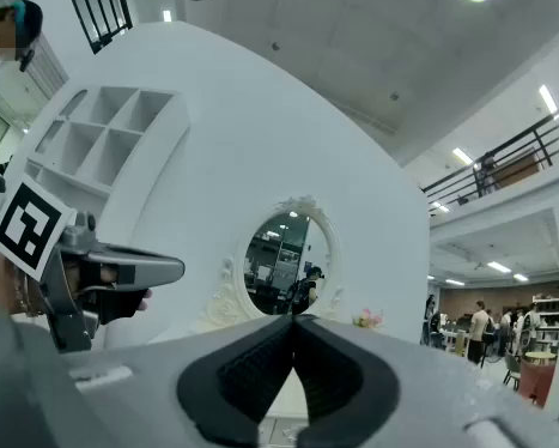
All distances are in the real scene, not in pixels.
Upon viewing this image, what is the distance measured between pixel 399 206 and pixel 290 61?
13.879ft

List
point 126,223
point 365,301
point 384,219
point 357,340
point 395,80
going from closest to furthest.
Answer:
point 357,340 < point 126,223 < point 365,301 < point 384,219 < point 395,80

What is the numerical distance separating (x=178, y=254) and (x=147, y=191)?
16.02 inches

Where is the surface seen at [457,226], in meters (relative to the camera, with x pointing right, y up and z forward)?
(3.117, -0.065, 2.332)

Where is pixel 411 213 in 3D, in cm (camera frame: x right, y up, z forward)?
(101.1, 7.7, 118.7)

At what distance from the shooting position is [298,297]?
0.92 metres

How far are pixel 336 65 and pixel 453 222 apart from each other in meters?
4.15

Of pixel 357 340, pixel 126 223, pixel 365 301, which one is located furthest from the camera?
pixel 365 301

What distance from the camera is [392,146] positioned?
14.435 feet

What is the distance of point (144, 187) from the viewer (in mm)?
841

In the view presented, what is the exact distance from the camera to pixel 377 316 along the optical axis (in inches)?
30.31

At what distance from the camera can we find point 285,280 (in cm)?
93.5

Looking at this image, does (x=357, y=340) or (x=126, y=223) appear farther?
(x=126, y=223)

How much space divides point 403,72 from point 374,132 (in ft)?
5.84

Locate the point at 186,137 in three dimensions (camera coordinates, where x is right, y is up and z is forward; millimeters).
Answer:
(-601, 548, 1026)

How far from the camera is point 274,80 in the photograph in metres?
1.30

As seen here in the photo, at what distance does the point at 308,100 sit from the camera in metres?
1.30

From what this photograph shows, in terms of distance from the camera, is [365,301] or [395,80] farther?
[395,80]

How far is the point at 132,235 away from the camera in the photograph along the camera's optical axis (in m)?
0.84

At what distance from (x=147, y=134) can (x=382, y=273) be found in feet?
4.89

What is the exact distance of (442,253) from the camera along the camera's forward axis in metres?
3.29

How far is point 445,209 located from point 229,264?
13.952 feet
